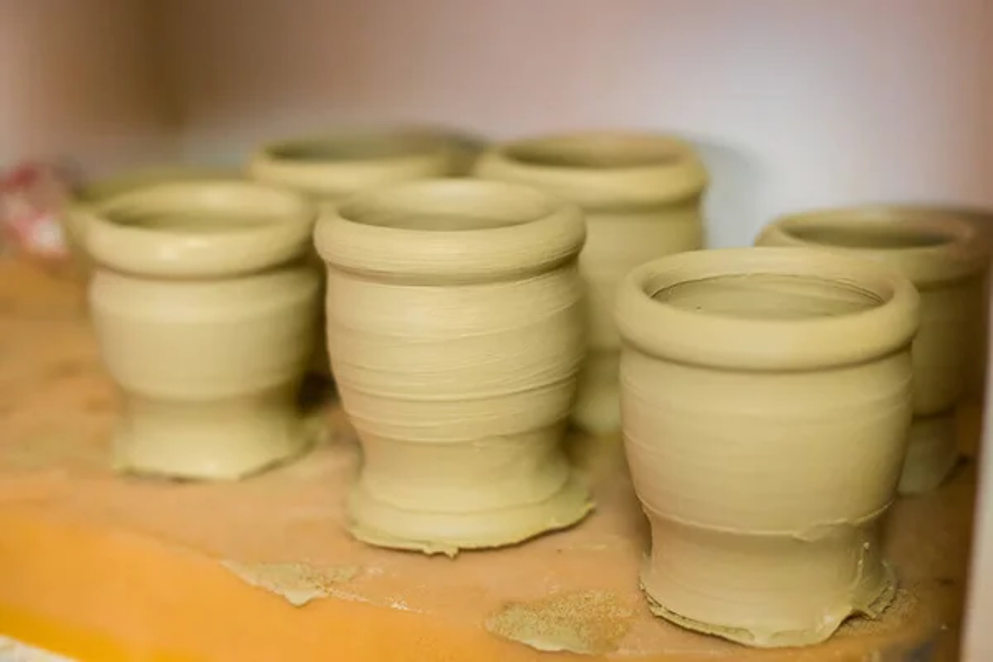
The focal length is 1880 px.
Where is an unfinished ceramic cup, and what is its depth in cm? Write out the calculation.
Location: (767, 434)
Edges: (763, 249), (767, 646)
Apparent size = √((767 − 763)² + (646 − 249)²) = 397 px
Real size ≈ 10.5 cm
Distance = focal length × real size / apparent size = 1880 × 10.5 / 397 = 49.7 cm
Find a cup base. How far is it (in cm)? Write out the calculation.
Location: (790, 634)
Edges: (651, 611), (889, 604)
Apparent size = √((889 − 651)² + (611 − 604)²) = 238 px
Real size ≈ 6.4 cm
Distance = focal length × real size / apparent size = 1880 × 6.4 / 238 = 50.6 cm
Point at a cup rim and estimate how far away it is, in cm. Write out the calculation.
Location: (765, 333)
Edges: (616, 310), (917, 313)
Apparent size = √((917 − 616)² + (313 − 310)²) = 301 px
Real size ≈ 7.8 cm
Distance = focal length × real size / apparent size = 1880 × 7.8 / 301 = 48.7 cm
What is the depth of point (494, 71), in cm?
74.2
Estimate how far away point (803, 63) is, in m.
0.67
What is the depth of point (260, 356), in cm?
60.8
